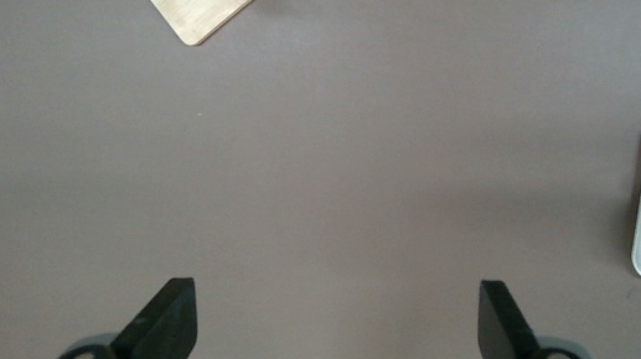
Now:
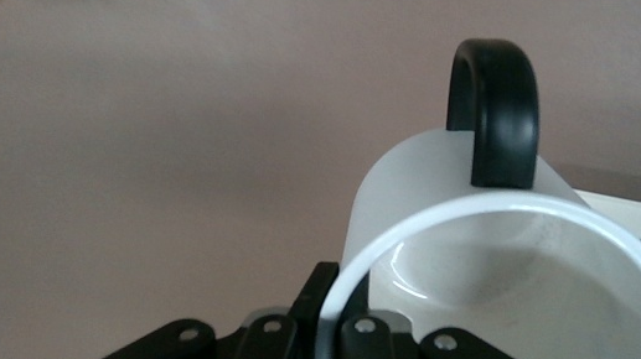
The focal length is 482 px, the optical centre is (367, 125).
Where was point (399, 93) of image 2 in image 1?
[549, 59]
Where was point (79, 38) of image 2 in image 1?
[298, 42]
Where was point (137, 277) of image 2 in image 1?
[350, 225]
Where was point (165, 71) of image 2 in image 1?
[368, 60]
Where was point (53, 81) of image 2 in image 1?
[278, 77]
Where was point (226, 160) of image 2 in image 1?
[420, 123]
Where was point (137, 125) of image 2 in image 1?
[347, 104]
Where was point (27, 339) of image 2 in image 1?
[260, 287]
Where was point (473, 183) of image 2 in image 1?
moved
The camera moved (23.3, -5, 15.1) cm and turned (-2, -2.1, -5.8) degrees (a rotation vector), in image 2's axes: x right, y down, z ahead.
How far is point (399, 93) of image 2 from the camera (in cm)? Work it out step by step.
Match in image 1: (549, 59)
Lens distortion: small
With the camera's turn undone = (549, 59) rotated by (2, 2.1, 5.8) degrees = (577, 61)
Parallax in x = 577 − 399 = 178 px
Pixels from centre = 577 − 367 = 210 px
Depth = (focal length × move right − pixels from centre × move ahead) / parallax = (482 × 23.3 − 210 × 15.1) / 178 = (11230.6 − 3171) / 178 = 8059.6 / 178 = 45.3 cm
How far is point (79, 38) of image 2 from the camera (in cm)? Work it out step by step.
Match in image 1: (298, 42)
Lens distortion: small
With the camera's turn undone = (298, 42) rotated by (2, 2.1, 5.8) degrees = (325, 19)
Parallax in x = 325 − 79 = 246 px
Pixels from centre = 325 − 367 = -42 px
Depth = (focal length × move right − pixels from centre × move ahead) / parallax = (482 × 23.3 − (-42) × 15.1) / 246 = (11230.6 − (-634.2)) / 246 = 11864.8 / 246 = 48.2 cm
